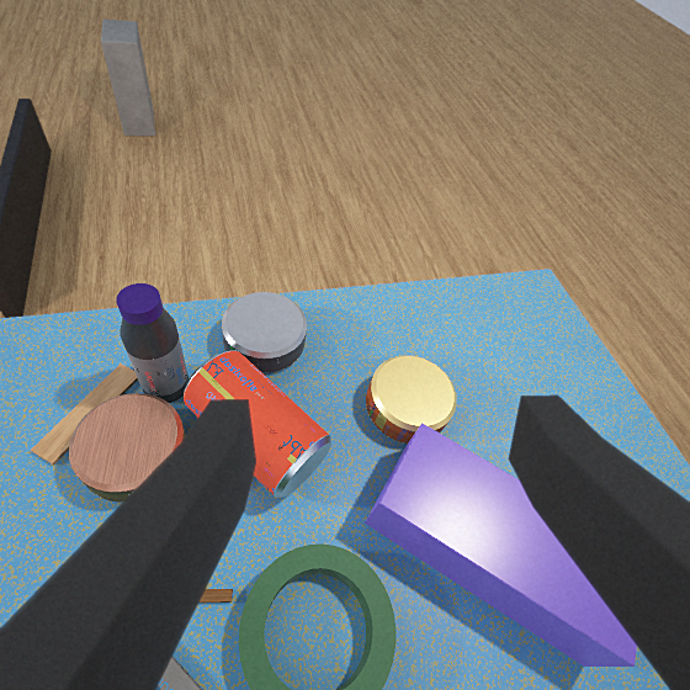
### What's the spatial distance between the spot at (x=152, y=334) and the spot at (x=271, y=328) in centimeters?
12.7

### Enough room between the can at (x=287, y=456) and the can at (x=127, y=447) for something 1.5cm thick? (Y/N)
N

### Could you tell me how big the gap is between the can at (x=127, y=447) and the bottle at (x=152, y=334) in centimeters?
0.8

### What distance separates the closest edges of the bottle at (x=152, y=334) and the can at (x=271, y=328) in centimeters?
4.3

